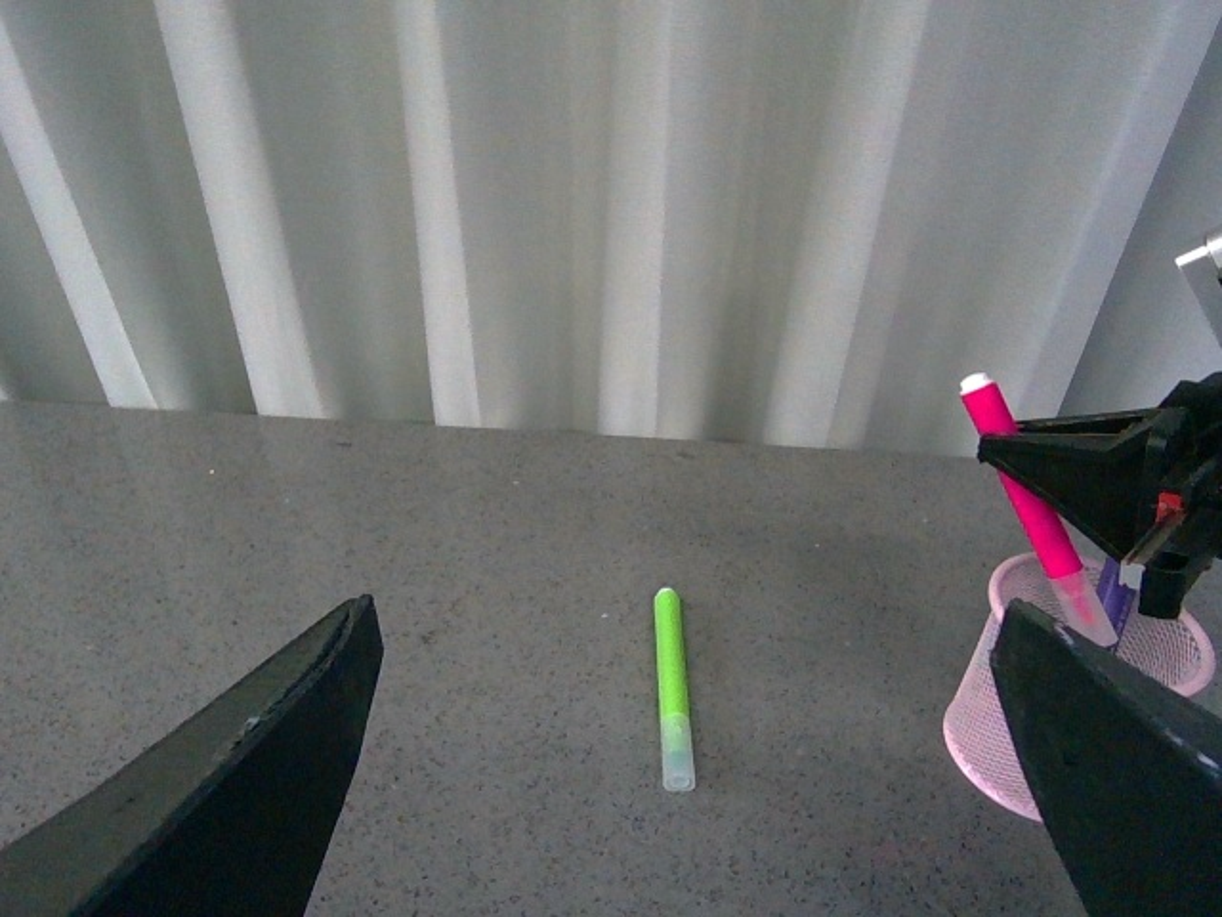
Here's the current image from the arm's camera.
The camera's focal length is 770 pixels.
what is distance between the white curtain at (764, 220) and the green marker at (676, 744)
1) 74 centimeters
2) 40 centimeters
2)
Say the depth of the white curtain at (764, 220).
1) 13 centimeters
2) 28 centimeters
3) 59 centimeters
3)
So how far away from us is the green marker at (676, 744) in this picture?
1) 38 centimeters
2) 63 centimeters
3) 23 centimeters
1)
